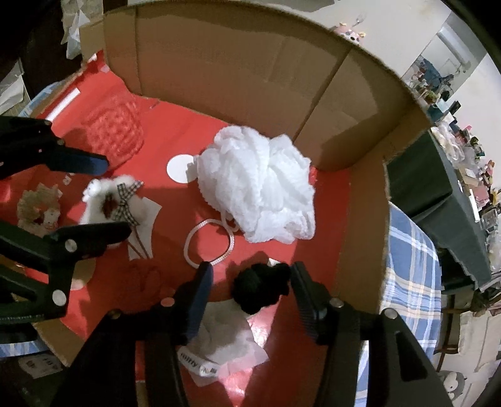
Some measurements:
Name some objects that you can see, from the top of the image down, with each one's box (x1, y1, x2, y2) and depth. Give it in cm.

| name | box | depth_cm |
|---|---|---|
| white fluffy hair tie | [79, 175, 148, 258] | 12.0 |
| black scrunchie | [231, 263, 291, 315] | 11.6 |
| white plastic packet | [178, 299, 268, 387] | 10.7 |

